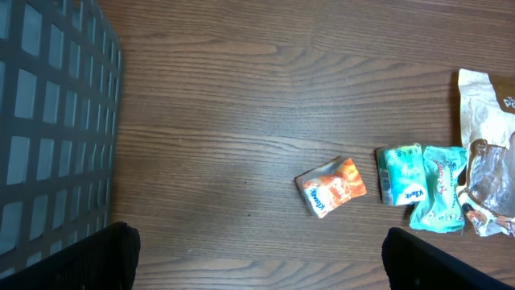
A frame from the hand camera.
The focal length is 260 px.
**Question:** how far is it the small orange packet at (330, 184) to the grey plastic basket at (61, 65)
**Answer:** 281 mm

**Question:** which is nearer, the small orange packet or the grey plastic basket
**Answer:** the grey plastic basket

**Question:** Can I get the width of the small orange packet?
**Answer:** 76 mm

